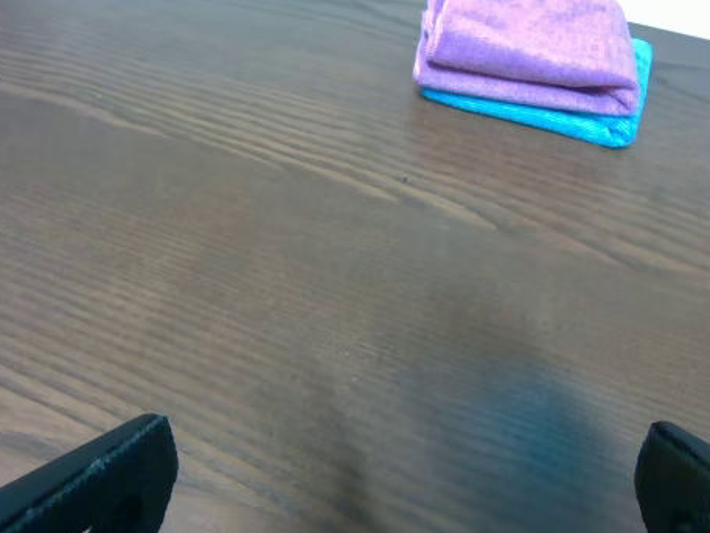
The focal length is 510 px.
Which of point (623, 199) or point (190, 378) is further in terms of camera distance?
point (623, 199)

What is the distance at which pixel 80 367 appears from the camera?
0.24 m

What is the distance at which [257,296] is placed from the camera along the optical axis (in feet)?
0.86

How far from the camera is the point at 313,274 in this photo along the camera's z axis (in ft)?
0.89

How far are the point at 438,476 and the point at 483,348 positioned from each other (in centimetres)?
6.6

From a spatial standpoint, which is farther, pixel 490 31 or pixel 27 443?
pixel 490 31

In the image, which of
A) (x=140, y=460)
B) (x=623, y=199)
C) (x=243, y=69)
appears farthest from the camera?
(x=243, y=69)

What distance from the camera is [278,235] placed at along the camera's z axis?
0.29 m

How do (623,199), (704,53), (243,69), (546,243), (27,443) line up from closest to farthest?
1. (27,443)
2. (546,243)
3. (623,199)
4. (243,69)
5. (704,53)

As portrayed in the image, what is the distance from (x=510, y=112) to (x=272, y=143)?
16.8cm

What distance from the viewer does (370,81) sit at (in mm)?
395

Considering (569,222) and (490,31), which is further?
(490,31)

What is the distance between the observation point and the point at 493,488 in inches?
7.86

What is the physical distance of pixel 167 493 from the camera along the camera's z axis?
0.10 metres

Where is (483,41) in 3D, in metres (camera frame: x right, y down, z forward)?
(0.084, -0.147, 0.321)

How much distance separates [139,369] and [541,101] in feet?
0.96

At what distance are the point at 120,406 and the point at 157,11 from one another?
1.237 feet

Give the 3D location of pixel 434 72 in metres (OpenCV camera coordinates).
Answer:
(0.055, -0.135, 0.346)

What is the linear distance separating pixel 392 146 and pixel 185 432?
0.22m

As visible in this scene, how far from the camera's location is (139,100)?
372mm

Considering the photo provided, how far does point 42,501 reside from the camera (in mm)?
67

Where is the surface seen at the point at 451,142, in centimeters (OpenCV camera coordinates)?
(6.8, -8.7, 34.7)

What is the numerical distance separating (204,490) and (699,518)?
0.583 feet
